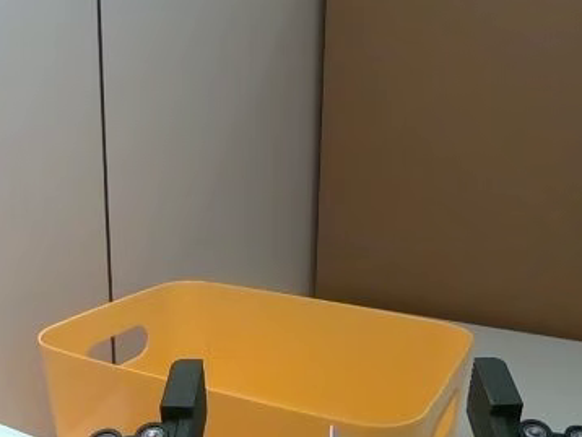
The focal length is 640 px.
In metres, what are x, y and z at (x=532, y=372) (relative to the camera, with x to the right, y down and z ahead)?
(0.286, 0.183, 0.735)

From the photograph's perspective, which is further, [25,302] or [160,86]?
[160,86]

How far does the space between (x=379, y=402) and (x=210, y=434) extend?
0.210 metres

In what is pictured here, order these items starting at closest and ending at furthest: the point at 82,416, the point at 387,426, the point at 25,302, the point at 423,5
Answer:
the point at 387,426, the point at 82,416, the point at 25,302, the point at 423,5

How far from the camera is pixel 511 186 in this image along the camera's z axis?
2.756ft

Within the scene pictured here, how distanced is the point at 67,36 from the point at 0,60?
6.9 cm

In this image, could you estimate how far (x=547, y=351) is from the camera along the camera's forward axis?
2.642 feet

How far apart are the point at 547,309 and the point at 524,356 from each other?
0.096 m

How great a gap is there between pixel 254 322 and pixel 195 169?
0.624 feet

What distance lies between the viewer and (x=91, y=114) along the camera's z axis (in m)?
0.556

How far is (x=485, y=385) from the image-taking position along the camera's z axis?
0.163 m

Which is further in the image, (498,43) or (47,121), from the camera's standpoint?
(498,43)

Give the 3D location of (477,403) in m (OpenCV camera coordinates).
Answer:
(0.050, 0.050, 0.168)

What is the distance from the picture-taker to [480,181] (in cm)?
85.9

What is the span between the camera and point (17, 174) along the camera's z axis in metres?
0.492

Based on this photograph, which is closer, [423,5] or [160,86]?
[160,86]

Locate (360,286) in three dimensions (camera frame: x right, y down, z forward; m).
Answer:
(0.106, 0.105, 0.972)

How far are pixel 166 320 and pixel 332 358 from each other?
0.164 metres

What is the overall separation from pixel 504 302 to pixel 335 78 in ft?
1.300

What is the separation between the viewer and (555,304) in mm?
841

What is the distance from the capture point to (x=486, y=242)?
0.869m

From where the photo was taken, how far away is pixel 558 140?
80.3cm

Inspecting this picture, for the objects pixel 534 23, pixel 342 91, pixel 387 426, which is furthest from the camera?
pixel 342 91
